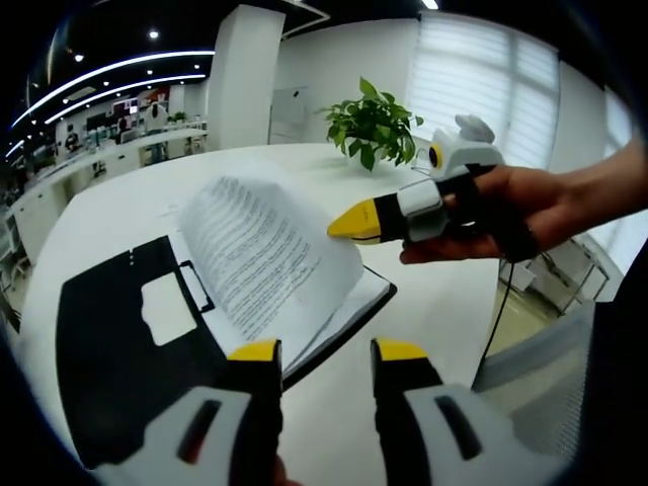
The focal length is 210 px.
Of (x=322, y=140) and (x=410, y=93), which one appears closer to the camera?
(x=410, y=93)

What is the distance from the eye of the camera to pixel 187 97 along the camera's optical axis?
189.69 inches

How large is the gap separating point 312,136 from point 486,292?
3165mm

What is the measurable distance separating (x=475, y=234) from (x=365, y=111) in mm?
747

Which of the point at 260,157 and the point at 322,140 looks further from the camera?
the point at 322,140

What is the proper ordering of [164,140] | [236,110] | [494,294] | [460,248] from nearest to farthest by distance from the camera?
1. [460,248]
2. [494,294]
3. [164,140]
4. [236,110]

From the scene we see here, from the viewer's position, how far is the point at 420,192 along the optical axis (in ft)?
0.46

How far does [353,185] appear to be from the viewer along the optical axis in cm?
63.1

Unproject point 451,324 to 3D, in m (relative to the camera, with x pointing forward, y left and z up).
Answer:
(0.236, -0.167, -0.109)

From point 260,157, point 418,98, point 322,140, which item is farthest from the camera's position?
point 322,140

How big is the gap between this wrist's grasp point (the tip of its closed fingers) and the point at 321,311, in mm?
81

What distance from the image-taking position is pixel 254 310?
0.659 feet

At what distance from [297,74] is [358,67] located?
116.2cm

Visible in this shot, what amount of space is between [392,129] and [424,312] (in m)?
0.68

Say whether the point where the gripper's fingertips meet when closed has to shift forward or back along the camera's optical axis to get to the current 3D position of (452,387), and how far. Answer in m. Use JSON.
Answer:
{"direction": "back", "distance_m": 0.059}

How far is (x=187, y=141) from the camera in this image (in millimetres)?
3732

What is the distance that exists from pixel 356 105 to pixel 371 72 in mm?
2103

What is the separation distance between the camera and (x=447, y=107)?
1656 mm

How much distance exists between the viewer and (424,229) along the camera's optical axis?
0.500 feet

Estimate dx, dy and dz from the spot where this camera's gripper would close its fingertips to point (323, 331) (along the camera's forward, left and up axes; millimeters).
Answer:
(86, 7, -31)

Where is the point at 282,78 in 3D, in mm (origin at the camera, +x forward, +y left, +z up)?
(2823, 753, 2839)

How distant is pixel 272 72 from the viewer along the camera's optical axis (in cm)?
214.5

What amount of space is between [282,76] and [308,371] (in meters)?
4.07

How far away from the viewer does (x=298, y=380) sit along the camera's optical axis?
165 mm

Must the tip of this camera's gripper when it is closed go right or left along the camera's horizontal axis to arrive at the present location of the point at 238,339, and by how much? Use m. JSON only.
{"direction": "left", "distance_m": 0.089}

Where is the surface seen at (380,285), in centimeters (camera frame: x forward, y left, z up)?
(26.7, -6.9, -5.5)

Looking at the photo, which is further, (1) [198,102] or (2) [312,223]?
(1) [198,102]
